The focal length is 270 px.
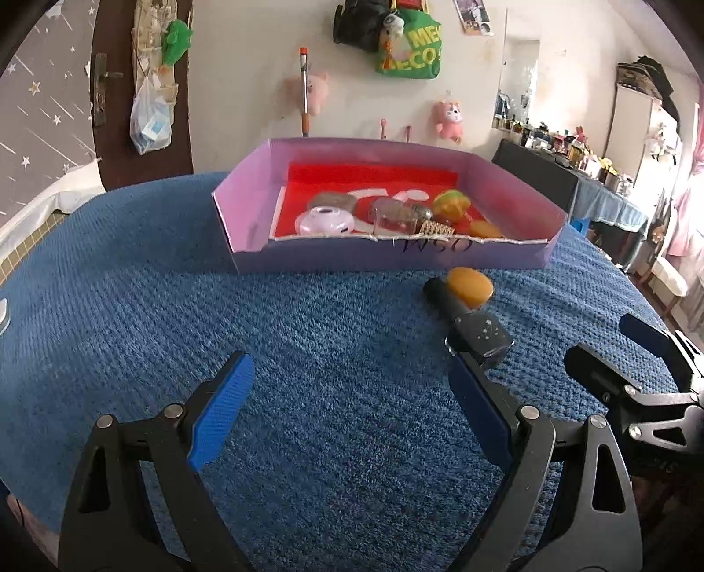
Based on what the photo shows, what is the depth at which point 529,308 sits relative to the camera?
190 millimetres

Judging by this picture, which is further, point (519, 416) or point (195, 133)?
point (195, 133)

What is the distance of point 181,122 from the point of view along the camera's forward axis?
3.313 ft

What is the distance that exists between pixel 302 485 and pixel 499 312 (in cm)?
17.8

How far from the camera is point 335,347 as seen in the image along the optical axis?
15.6 centimetres

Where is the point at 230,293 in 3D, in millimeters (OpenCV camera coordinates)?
(-87, 9, 184)

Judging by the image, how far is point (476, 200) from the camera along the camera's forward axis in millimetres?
360

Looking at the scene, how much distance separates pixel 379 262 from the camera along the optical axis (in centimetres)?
20.4

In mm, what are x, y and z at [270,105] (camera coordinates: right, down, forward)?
(-401, -890, 1125)

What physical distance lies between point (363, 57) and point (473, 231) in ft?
4.26

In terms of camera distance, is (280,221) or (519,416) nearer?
(519,416)

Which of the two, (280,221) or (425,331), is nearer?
(425,331)

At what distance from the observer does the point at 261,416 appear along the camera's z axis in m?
0.12

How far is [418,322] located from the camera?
0.18 m

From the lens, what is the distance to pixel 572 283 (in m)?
0.23

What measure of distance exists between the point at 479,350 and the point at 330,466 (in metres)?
0.10

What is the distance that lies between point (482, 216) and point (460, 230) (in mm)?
66
